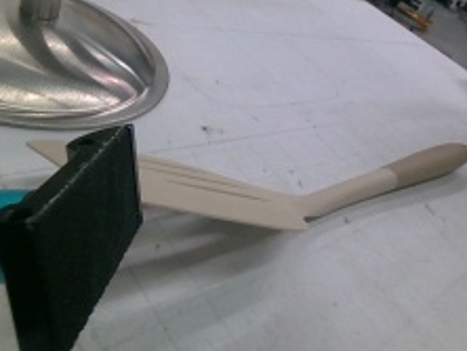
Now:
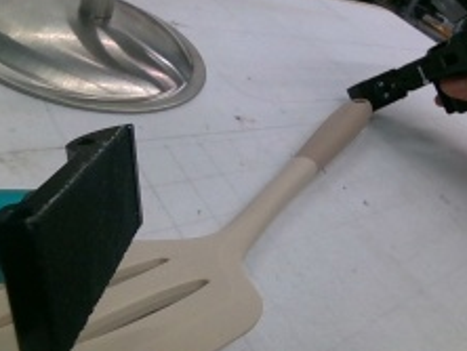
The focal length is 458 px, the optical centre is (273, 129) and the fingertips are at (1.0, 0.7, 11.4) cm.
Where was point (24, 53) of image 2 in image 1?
out of view
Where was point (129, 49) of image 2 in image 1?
[80, 53]
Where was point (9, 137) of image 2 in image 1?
out of view
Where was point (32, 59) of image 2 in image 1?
out of view
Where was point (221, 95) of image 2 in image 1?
[186, 103]
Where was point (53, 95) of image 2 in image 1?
out of view
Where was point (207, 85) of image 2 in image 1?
[170, 91]
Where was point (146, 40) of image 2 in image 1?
[100, 42]
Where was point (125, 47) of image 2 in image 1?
[75, 50]
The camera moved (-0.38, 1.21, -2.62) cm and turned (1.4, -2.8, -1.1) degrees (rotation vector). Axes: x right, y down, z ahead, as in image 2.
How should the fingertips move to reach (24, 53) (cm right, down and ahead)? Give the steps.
In image 1: out of view, so can't triangulate
Depth ≈ 23.2 cm
Right of the camera ≈ -12.8 cm
Down from the camera ≈ -3.9 cm
From the fingertips = (right, down, depth) - fingertips = (-12.8, -3.9, 23.2) - (1.0, 0.7, 11.4) = (-13.8, -4.6, 11.8) cm
If I closed now, would that point be between the fingertips? no
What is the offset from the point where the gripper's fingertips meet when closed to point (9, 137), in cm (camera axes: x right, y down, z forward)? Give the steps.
In image 1: out of view, so can't triangulate
Depth ≈ 19.0 cm
Right of the camera ≈ -11.1 cm
Down from the camera ≈ 0.3 cm
From the fingertips = (right, down, depth) - fingertips = (-11.1, 0.3, 19.0) - (1.0, 0.7, 11.4) = (-12.1, -0.4, 7.6) cm
If I closed now, would that point be between the fingertips? no
